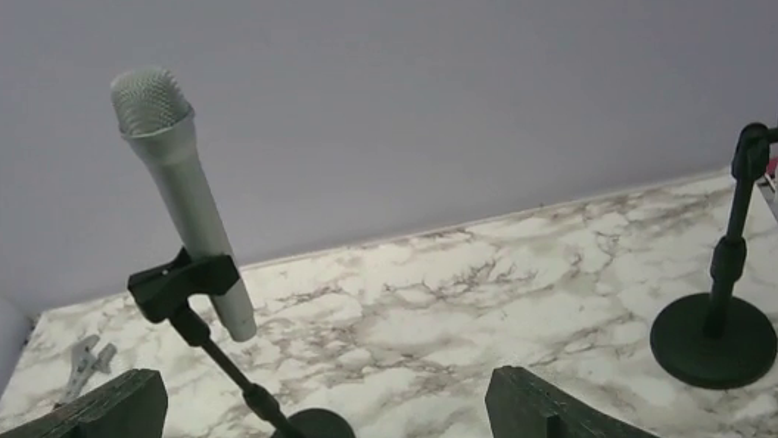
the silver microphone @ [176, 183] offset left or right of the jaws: left 110 mm
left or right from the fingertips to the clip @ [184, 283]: left
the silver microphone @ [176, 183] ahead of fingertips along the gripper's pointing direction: 238 mm
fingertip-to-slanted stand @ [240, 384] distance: 407 mm
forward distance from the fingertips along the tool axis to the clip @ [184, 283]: 217 mm
